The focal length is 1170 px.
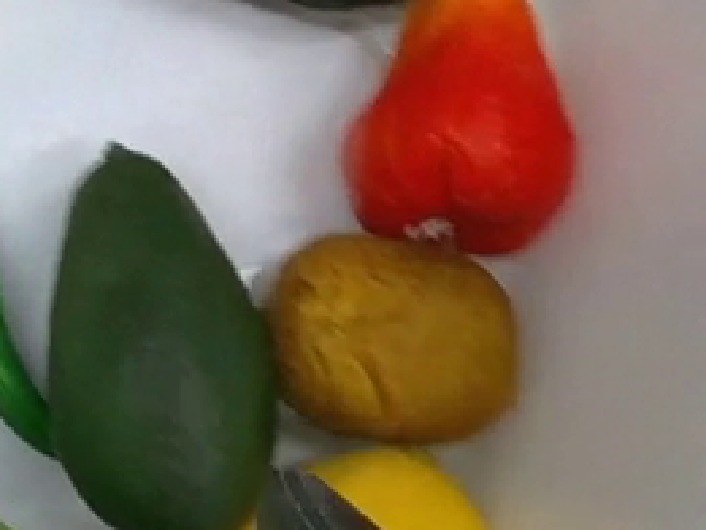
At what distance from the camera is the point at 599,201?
0.30 meters

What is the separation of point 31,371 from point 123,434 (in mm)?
57

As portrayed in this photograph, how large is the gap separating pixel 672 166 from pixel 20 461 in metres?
0.17

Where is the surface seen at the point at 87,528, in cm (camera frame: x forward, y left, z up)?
(30.1, 7.0, -7.0)

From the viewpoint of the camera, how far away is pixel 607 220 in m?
0.30

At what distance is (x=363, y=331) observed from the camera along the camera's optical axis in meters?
0.29

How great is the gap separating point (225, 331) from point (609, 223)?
0.10 m

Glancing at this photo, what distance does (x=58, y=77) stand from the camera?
1.053ft

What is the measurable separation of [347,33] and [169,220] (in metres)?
0.09

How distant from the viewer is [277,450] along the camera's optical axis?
1.018ft

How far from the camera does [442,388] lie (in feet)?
0.98

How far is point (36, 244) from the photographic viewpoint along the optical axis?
1.027 ft

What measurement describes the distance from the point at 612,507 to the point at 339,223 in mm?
114

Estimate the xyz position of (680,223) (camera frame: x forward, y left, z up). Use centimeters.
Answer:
(27.0, -6.8, 0.8)

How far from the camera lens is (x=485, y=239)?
1.035 ft

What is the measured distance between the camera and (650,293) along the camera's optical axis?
0.28 meters

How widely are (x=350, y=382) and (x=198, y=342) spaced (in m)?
0.04

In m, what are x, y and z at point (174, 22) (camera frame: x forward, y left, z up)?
(0.332, 0.051, 0.068)
